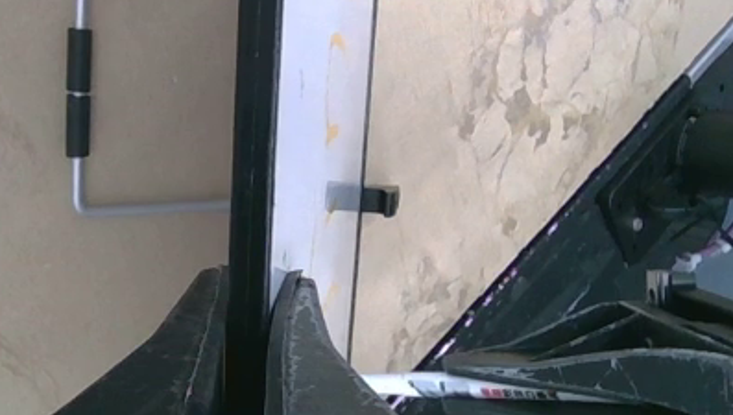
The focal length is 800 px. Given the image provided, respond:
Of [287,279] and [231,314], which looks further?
[287,279]

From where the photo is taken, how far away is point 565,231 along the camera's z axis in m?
0.557

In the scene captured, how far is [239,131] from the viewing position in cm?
10.9

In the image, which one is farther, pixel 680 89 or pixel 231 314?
pixel 680 89

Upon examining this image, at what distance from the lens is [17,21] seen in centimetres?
30.2

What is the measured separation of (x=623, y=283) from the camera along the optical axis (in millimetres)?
612

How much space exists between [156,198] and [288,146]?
9.97 inches

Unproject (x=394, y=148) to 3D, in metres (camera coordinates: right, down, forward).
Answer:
(0.014, -0.034, 0.446)

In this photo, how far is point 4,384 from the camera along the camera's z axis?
1.090 ft

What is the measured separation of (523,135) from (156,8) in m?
0.262

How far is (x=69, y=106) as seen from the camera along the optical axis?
0.322m

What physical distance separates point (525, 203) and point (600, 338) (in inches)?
8.29

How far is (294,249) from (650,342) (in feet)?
0.721

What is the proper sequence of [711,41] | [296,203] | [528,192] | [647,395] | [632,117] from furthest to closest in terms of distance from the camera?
[711,41] > [632,117] > [528,192] > [647,395] > [296,203]

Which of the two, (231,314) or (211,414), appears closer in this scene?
(211,414)

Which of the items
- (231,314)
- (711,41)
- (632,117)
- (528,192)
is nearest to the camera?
(231,314)

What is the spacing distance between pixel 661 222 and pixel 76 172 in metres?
0.454

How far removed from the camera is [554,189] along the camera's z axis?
545 millimetres

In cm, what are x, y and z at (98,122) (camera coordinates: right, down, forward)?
(-11.7, -3.7, 33.3)

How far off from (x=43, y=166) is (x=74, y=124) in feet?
0.073

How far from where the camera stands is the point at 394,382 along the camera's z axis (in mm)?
349

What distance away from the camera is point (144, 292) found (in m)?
0.365

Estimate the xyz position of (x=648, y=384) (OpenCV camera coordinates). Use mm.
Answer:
(96, 60, 285)
